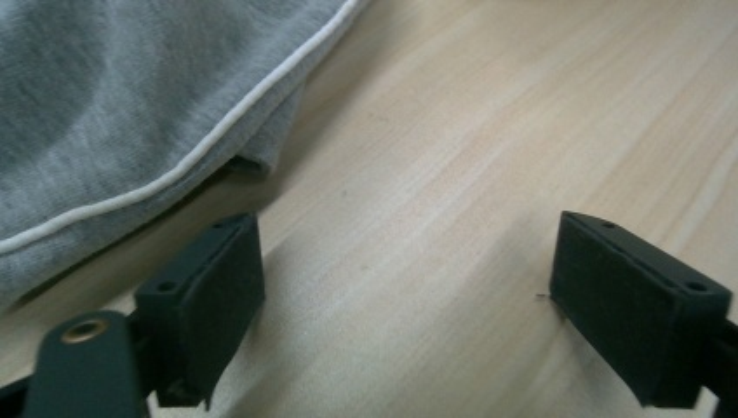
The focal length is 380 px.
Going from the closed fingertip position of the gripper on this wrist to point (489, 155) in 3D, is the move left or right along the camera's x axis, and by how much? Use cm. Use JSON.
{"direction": "right", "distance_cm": 3.1}

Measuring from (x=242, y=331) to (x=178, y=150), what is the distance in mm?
48

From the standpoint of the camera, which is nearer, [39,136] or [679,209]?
[39,136]

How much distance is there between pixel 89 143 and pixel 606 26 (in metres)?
0.189

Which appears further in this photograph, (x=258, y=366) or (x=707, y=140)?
(x=707, y=140)

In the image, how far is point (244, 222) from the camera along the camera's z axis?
85mm

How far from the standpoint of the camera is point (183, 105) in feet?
0.314

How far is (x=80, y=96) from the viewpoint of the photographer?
8.7 centimetres

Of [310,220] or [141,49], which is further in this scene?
[310,220]

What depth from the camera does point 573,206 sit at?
118 millimetres

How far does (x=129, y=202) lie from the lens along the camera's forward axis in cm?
9.0

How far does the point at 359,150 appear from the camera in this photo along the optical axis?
0.127 m

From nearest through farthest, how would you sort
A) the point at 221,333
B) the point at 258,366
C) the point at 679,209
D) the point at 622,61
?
the point at 221,333
the point at 258,366
the point at 679,209
the point at 622,61

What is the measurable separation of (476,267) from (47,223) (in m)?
0.108

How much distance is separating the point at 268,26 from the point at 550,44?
0.111m

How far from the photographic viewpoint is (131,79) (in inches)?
3.44

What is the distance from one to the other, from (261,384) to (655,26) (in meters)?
0.200

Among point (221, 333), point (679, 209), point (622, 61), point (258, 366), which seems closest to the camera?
point (221, 333)

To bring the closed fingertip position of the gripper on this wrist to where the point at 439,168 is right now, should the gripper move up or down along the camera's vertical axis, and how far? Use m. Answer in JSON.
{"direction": "up", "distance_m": 0.021}

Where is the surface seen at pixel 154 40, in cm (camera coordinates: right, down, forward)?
(-5.1, -4.0, 8.8)

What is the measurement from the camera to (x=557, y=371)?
96 mm

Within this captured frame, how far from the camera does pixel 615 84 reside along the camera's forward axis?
0.142 metres

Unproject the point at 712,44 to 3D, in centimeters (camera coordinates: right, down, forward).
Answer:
(13.9, -6.7, 15.3)

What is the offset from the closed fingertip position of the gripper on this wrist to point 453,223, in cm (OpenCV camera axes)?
(1.6, -0.3, 0.2)

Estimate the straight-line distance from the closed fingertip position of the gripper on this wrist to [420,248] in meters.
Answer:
0.007

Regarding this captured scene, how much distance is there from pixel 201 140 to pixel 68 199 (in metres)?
0.032

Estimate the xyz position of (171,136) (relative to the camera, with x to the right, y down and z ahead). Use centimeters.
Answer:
(-4.9, -1.8, 9.3)
